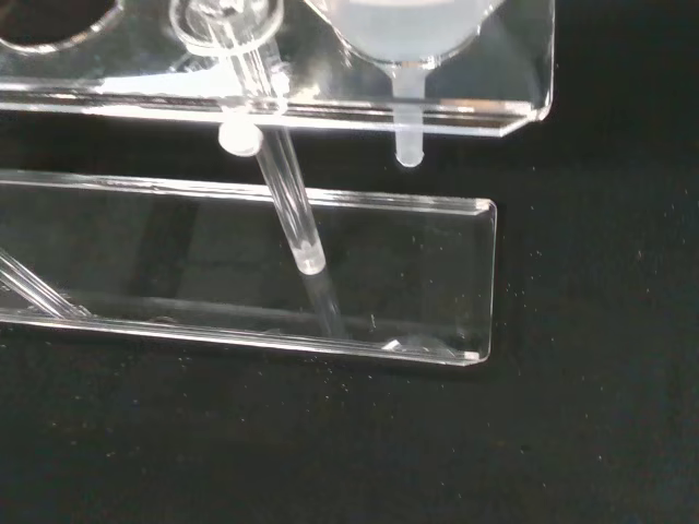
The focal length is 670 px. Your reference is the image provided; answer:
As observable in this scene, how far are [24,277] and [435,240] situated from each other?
235 mm

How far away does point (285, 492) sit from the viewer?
31.9 centimetres

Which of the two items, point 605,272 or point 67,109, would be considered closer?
point 67,109

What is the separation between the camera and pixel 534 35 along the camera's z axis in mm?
192

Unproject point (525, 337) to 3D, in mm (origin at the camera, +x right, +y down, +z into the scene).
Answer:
(89, 38, 345)

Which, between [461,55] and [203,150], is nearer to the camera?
[461,55]

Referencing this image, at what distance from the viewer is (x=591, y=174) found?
0.386m

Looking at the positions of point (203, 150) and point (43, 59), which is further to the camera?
point (203, 150)

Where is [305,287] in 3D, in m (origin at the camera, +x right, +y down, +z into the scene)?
(-0.026, 0.013, 0.366)

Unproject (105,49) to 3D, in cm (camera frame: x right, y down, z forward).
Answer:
(-7.7, -6.7, 20.9)

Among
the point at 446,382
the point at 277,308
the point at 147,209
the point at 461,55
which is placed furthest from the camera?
the point at 147,209

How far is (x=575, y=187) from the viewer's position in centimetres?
38.3

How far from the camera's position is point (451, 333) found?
1.138ft

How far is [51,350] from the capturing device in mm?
364

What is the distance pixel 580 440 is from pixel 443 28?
0.221 meters

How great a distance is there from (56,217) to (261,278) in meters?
0.135

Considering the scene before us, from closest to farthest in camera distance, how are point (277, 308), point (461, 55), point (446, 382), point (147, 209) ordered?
point (461, 55) → point (446, 382) → point (277, 308) → point (147, 209)

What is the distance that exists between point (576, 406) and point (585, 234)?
9.8 centimetres

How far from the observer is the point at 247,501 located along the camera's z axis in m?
0.319

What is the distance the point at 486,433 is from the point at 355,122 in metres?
0.190

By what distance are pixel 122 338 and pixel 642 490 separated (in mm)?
270

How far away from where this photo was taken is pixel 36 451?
339 millimetres

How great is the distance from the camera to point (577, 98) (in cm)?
41.2
